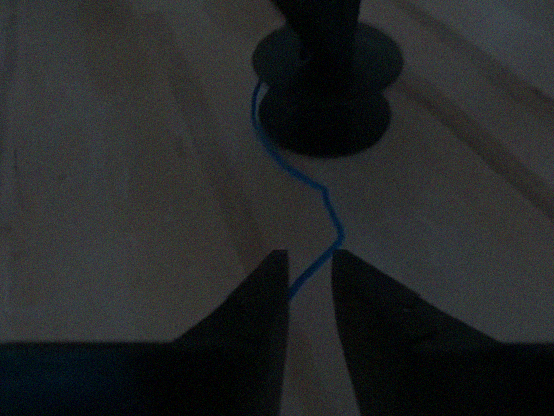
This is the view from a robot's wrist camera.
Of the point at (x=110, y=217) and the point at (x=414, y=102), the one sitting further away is the point at (x=414, y=102).
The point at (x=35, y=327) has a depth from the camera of 13.2 centimeters.
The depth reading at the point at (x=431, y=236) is 14.1 centimeters.
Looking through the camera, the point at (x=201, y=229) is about 15.2 centimeters away.
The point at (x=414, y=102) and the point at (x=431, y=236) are 8.0 centimeters apart.
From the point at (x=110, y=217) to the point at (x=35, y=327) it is 5.0 centimeters.
